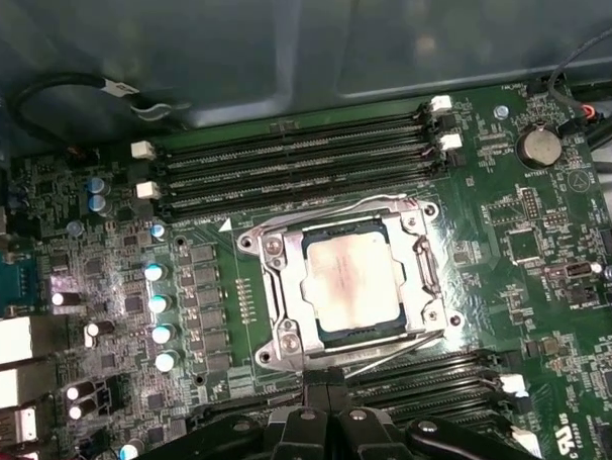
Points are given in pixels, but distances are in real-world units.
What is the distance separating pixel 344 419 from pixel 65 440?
144mm

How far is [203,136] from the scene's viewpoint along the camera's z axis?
8.08 inches

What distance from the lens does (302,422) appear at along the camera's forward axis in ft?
0.340

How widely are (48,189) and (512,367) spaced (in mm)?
235

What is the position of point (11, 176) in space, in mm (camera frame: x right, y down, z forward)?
(-147, -27, 196)

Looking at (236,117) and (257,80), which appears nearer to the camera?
(257,80)

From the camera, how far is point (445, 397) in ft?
0.616

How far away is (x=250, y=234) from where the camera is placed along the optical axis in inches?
7.75

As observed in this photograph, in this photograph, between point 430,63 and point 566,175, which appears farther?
point 566,175

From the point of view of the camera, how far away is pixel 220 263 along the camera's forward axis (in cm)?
19.6

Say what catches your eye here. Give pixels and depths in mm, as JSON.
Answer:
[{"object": "cpu cover", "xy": [279, 292], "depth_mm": 190}]

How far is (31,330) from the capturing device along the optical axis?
159 millimetres

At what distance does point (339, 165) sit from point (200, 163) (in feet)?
0.230

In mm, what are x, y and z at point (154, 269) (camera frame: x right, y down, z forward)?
(-71, 18, 185)

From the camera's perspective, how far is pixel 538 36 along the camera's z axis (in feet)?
0.604

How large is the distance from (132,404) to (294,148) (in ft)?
0.477

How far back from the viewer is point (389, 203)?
202 mm

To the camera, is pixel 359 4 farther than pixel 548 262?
No
